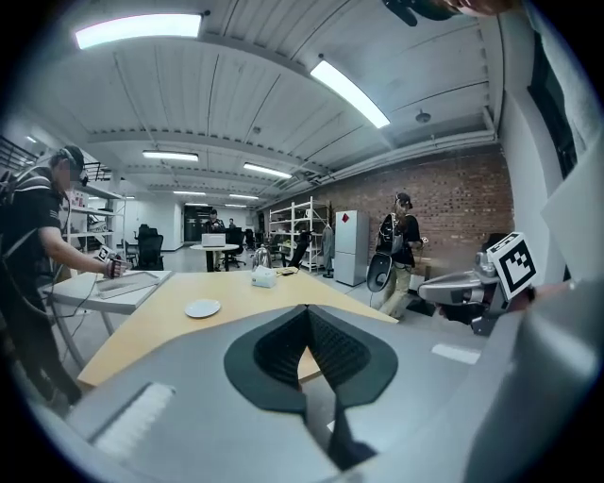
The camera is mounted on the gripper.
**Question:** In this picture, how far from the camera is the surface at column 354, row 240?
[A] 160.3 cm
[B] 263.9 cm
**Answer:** [B]

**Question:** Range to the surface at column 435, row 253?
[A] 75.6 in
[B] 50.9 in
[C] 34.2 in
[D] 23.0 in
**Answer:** [A]

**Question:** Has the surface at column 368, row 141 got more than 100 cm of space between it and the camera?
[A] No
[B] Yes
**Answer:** [B]

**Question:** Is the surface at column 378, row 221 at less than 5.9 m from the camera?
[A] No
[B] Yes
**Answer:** [B]

